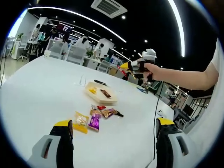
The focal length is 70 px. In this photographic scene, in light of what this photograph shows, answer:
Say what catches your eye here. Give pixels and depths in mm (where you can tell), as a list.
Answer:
- shallow beige container [111,101]: 385 mm
- clear holder [81,81]

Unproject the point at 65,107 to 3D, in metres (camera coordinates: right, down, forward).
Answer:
(-0.179, 0.080, 0.227)

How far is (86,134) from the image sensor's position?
0.177m

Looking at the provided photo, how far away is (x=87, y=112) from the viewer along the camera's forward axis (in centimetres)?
27.0

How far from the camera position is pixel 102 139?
185mm

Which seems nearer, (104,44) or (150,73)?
(150,73)

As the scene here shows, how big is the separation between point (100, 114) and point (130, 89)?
0.778m

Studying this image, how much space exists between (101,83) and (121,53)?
5.450 meters

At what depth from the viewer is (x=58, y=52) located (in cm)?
127.1

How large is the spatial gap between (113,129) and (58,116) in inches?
7.98

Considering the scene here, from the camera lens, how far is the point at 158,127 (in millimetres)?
73

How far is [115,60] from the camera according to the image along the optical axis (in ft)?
17.436

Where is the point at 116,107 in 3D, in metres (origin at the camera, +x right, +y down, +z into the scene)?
(0.022, 0.126, 0.413)

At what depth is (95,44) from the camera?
5646mm

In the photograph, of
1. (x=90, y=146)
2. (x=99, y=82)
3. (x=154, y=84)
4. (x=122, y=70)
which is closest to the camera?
(x=90, y=146)

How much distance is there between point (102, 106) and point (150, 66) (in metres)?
0.290

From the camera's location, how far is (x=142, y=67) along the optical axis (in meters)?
0.327

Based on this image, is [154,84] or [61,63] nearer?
[61,63]
